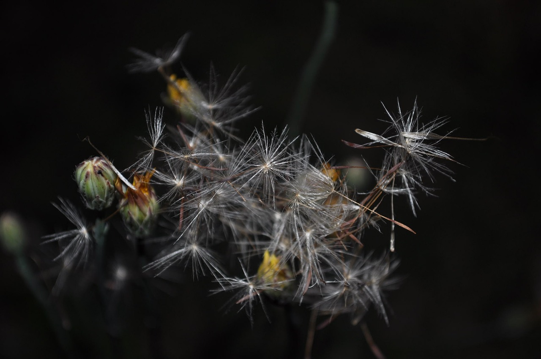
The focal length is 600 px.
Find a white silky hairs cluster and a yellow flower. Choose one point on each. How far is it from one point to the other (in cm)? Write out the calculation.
White silky hairs cluster: pixel (256, 200), depth: about 12.0 cm
Yellow flower: pixel (140, 205), depth: about 11.0 cm
Difference across the image: about 2.1 cm
Depth difference = 12.0 - 11.0 = 1.0 cm
Total distance = sqrt(difference across the image^2 + depth difference^2) = sqrt(2.1^2 + 1.0^2) = 2.3 cm
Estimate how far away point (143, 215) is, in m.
0.110
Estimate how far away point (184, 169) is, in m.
0.115
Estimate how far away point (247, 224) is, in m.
0.127
